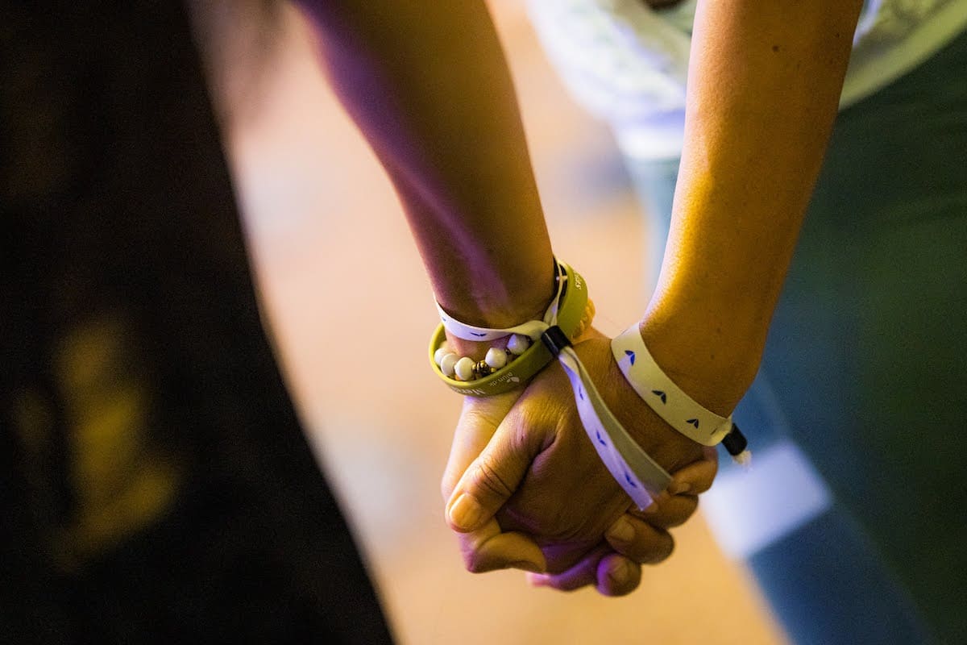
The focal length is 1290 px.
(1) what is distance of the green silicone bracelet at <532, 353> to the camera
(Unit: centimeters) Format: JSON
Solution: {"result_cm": 52.6}
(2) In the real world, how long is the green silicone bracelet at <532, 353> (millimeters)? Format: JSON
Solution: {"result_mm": 66}
